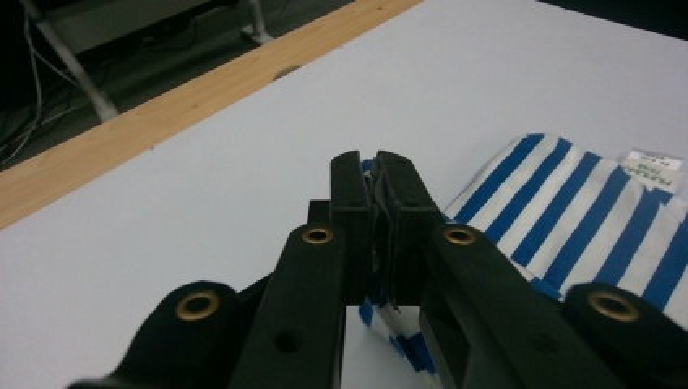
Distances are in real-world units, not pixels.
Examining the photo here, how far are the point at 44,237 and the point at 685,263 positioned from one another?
37.4 centimetres

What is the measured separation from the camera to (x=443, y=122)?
267mm

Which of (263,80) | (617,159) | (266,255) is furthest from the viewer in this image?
(263,80)

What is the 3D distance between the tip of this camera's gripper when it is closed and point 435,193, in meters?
0.124

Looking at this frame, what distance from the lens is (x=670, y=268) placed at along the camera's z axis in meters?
0.180

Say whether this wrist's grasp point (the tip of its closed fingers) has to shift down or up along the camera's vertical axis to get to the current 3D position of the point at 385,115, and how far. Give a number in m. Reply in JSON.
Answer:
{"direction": "up", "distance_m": 0.064}

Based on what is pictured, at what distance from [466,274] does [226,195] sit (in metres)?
0.201

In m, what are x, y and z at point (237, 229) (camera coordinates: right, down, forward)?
(-0.066, 0.021, 0.220)

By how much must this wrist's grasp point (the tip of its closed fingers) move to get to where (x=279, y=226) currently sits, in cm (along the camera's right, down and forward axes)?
(-4.9, 1.7, 10.7)

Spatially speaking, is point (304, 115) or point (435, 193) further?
point (304, 115)

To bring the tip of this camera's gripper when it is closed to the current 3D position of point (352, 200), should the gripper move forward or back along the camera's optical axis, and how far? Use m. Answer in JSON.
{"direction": "back", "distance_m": 0.026}

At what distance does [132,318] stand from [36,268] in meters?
0.081

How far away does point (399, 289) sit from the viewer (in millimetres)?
88

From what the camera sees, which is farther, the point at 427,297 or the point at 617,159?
the point at 617,159

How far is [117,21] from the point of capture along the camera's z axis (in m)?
1.303

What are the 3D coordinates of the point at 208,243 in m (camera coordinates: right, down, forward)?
(-0.083, 0.030, 0.214)

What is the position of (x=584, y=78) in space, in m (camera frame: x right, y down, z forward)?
(0.200, -0.097, 0.290)

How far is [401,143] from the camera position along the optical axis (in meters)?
0.256

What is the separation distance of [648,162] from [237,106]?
30.4 centimetres

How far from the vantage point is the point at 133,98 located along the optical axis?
1.460m

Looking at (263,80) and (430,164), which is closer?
(430,164)

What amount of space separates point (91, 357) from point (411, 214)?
0.188m

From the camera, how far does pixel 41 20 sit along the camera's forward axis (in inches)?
44.75

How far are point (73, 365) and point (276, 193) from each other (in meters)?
0.139

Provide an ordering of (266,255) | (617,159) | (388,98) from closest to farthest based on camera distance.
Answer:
(266,255) → (617,159) → (388,98)

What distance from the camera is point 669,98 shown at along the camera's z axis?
268mm

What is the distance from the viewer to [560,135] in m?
0.250
